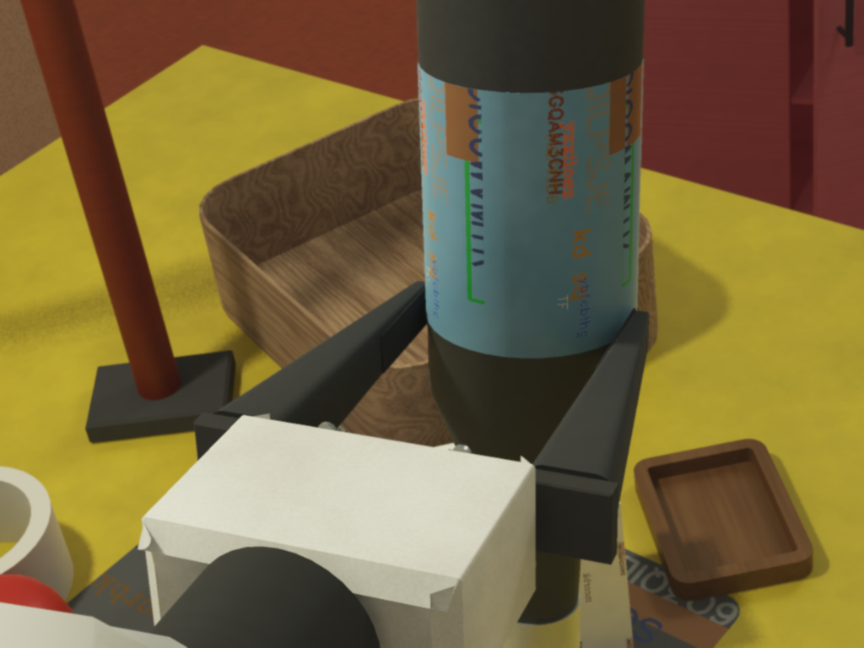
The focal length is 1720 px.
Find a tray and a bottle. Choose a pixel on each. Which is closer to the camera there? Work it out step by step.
Tray: at (722, 520), depth ≈ 90.5 cm
Bottle: at (527, 228), depth ≈ 44.9 cm
Compare the depths: 44.9 < 90.5
Closer to the camera: bottle
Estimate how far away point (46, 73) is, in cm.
90.0
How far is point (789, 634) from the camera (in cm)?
84.1
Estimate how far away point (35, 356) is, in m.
1.108
